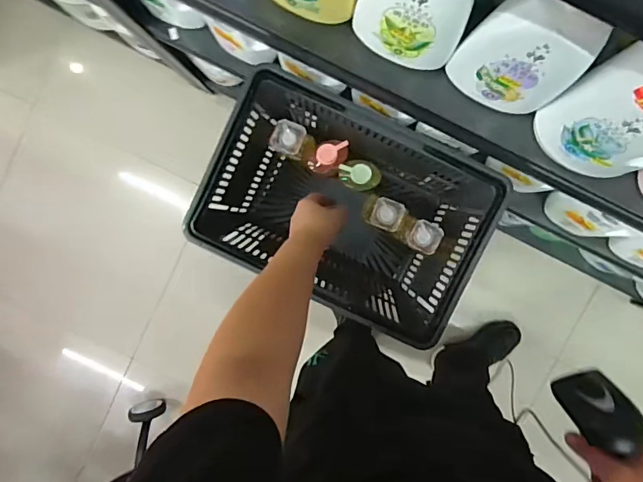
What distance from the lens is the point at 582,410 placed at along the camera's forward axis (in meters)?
0.516

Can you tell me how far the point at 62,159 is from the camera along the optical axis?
1693 millimetres

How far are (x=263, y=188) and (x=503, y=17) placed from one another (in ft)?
2.245

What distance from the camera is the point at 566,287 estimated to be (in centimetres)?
140.4

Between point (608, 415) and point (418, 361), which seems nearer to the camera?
point (608, 415)

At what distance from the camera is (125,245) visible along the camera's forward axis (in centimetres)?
209.4

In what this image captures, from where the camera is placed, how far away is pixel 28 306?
1.774 m

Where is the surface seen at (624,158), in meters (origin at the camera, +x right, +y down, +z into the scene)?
(0.286, -0.078, 0.420)

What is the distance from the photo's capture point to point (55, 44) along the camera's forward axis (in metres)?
1.715

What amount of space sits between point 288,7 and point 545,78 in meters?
0.280

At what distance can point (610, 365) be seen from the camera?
1.481 m

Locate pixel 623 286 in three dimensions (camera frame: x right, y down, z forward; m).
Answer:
(0.837, 0.126, 1.237)

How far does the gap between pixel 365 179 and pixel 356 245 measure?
0.848 feet

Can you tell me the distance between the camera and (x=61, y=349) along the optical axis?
198.8 cm

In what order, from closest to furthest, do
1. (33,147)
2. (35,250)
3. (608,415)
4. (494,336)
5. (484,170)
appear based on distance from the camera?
(608,415), (484,170), (494,336), (33,147), (35,250)

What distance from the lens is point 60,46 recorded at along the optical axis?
5.678ft

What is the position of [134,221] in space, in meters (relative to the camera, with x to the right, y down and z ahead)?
(-0.883, -0.091, 2.103)

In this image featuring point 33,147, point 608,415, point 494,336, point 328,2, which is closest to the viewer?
point 328,2

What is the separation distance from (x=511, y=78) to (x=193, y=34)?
0.679 m

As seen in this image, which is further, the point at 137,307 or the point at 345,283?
the point at 137,307

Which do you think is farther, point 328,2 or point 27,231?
point 27,231

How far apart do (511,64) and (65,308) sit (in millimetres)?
2047

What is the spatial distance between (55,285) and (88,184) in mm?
442
